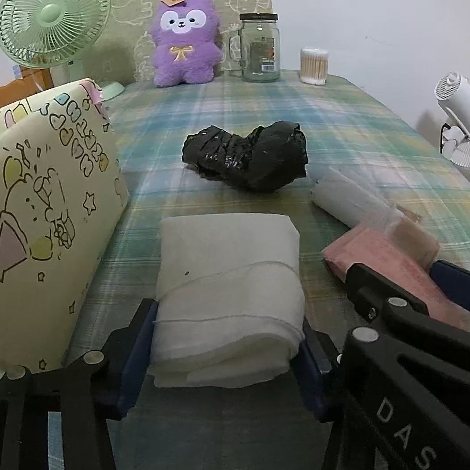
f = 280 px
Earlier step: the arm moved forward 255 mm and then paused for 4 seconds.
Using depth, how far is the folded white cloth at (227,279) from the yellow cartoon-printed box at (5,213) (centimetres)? 8.4 cm
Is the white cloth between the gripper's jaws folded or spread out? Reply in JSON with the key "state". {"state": "folded"}
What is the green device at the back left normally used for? Blowing air to cool people
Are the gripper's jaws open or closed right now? Open, around the white cloth
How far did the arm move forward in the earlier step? 255 mm
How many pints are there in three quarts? There are six pints in three quarts.
